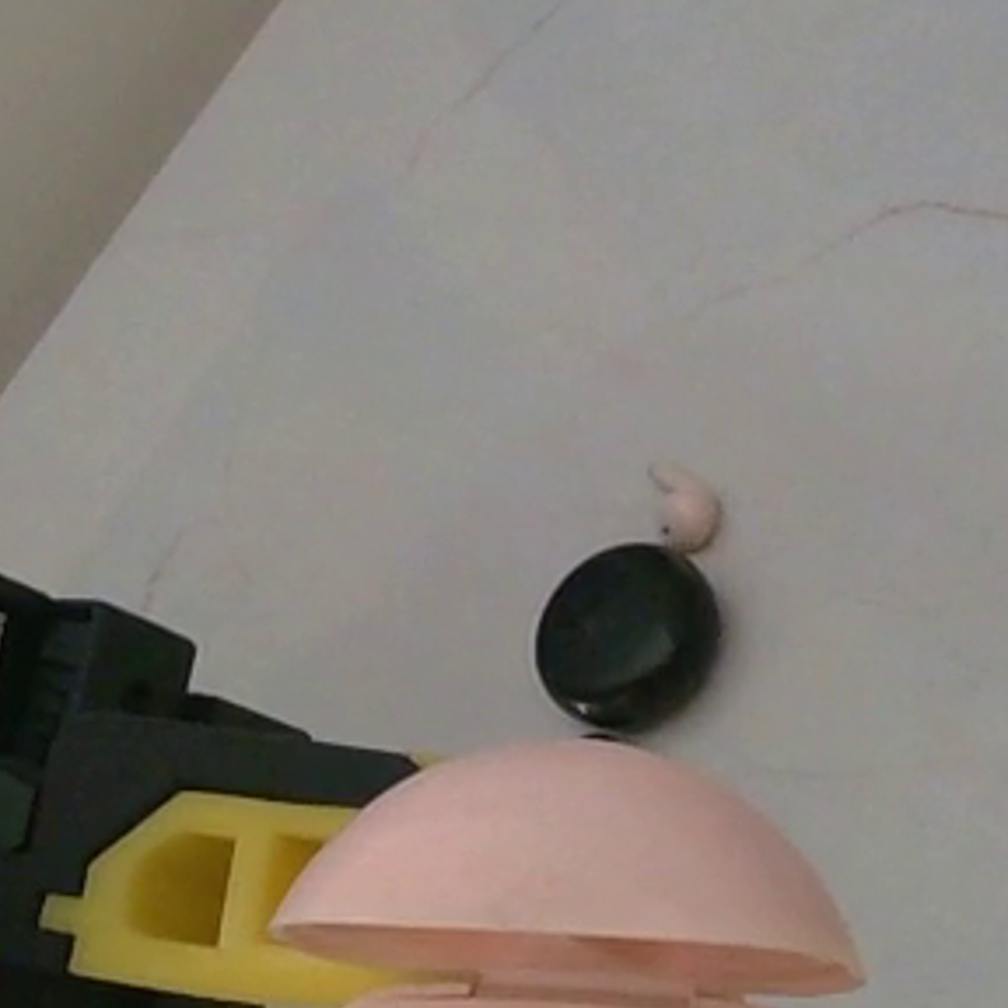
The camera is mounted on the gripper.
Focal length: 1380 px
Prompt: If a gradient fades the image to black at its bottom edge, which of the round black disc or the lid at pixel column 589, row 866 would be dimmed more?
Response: the lid

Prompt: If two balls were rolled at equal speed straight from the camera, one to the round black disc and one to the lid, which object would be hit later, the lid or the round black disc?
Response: the round black disc

